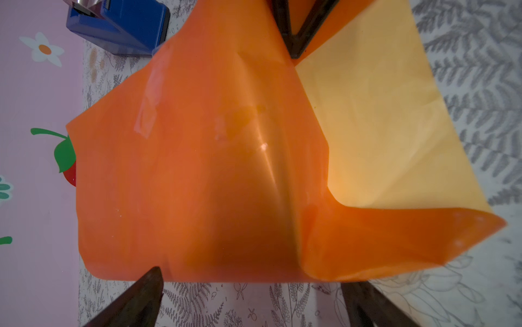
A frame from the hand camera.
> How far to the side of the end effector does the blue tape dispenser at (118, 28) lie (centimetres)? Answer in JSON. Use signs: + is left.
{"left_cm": 16.2}
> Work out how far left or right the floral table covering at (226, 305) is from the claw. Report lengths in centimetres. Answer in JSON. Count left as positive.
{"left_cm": 2.8}
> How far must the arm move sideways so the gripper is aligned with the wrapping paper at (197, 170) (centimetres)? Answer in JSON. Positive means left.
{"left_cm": 3.1}
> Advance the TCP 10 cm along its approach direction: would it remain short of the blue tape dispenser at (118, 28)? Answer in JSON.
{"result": true}
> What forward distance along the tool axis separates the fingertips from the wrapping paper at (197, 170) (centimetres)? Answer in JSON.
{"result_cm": 2.5}
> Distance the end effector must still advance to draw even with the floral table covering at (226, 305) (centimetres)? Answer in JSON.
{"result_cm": 4.0}
